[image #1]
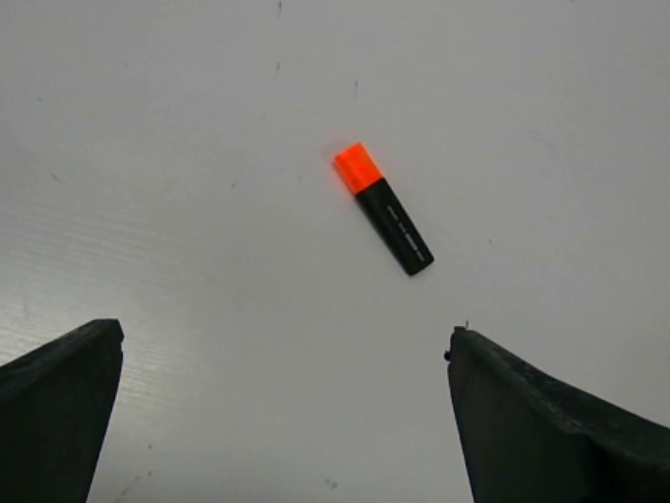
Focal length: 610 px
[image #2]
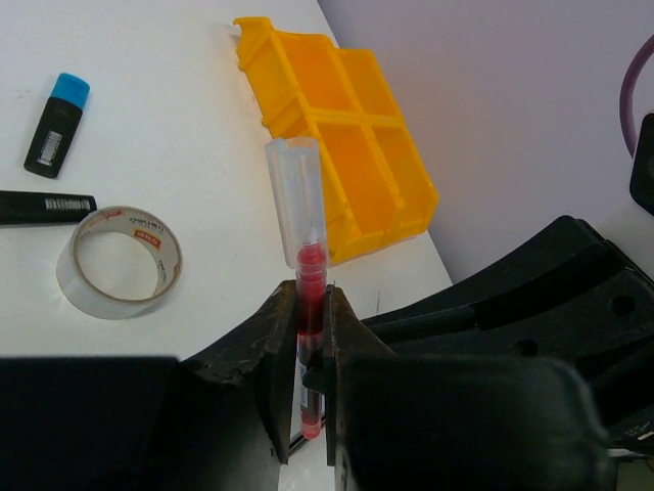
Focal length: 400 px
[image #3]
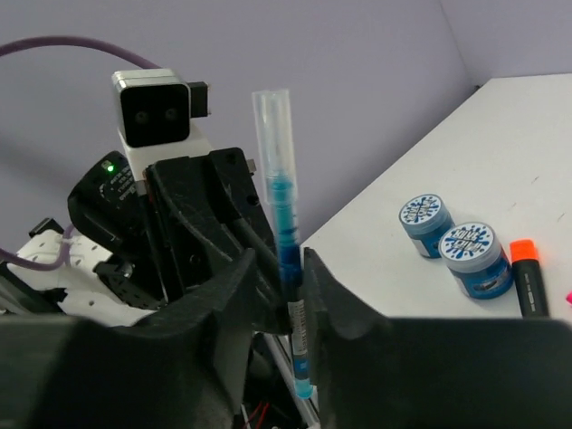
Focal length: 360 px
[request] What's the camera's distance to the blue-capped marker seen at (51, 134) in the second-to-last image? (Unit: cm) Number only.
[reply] 33.7
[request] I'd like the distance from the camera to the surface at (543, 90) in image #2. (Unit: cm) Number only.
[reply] 62.0
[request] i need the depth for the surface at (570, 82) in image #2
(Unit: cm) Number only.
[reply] 59.7
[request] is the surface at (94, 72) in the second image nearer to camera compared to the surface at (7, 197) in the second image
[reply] No.
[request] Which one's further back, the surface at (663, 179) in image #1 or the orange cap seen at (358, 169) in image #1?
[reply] surface at (663, 179) in image #1
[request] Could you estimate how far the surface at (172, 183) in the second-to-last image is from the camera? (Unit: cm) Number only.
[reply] 41.6
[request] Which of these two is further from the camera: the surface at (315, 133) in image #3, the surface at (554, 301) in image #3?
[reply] surface at (315, 133) in image #3
